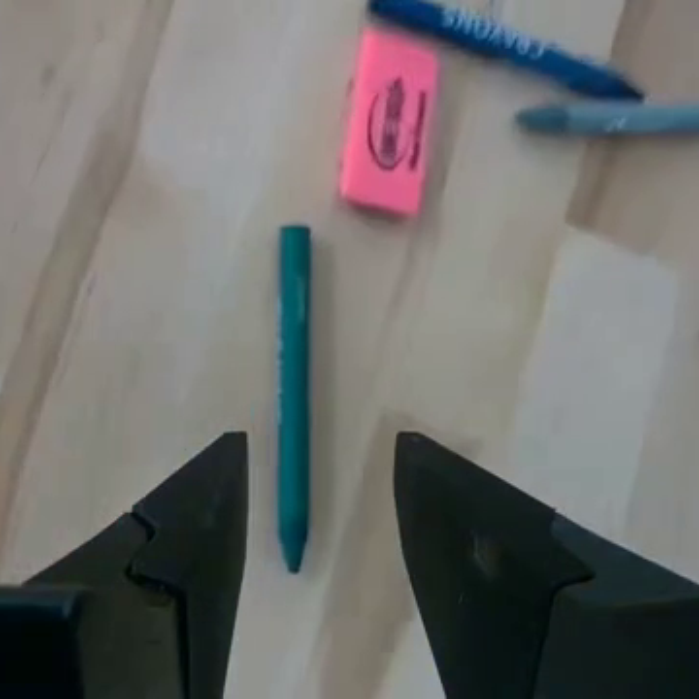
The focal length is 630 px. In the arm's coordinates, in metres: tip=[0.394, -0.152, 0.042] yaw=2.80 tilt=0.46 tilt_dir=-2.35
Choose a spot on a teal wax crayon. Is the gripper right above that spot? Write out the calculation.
Teal wax crayon: pixel (294, 395)
Going straight down, the gripper lands at: (272, 444)
Gap right in the picture ≈ 0.005 m
Gap up in the picture ≈ 0.012 m
Picture right, in the arm's axes = (cos(yaw), sin(yaw)) = (cos(2.80), sin(2.80)) = (-0.942, 0.335)
Picture up, in the arm's axes = (-sin(yaw), cos(yaw)) = (-0.335, -0.942)
Move = gap right × picture right + gap up × picture up = 0.005 × (-0.942, 0.335) + 0.012 × (-0.335, -0.942) = (-0.009, -0.010) m
Goal = tip + move = (0.394, -0.152) + (-0.009, -0.010) = (0.385, -0.162) m
Length of the move = √((-0.009)² + (-0.010)²) = 0.013 m
Lined up (within 0.02 m)? 0.013 < 0.02, so yes
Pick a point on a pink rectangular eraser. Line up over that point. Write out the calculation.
Pink rectangular eraser: pixel (389, 142)
Going straight down, the gripper lands at: (272, 444)
Gap right in the picture ≈ 0.033 m
Gap up in the picture ≈ 0.082 m
Picture right, in the arm's axes = (cos(yaw), sin(yaw)) = (cos(2.80), sin(2.80)) = (-0.942, 0.335)
Picture up, in the arm's axes = (-sin(yaw), cos(yaw)) = (-0.335, -0.942)
Move = gap right × picture right + gap up × picture up = 0.033 × (-0.942, 0.335) + 0.082 × (-0.335, -0.942) = (-0.059, -0.066) m
Goal = tip + move = (0.394, -0.152) + (-0.059, -0.066) = (0.335, -0.218) m
Length of the move = √((-0.059)² + (-0.066)²) = 0.089 m
Lined up before the move (within 0.02 m)? 0.089 ≥ 0.02, so no
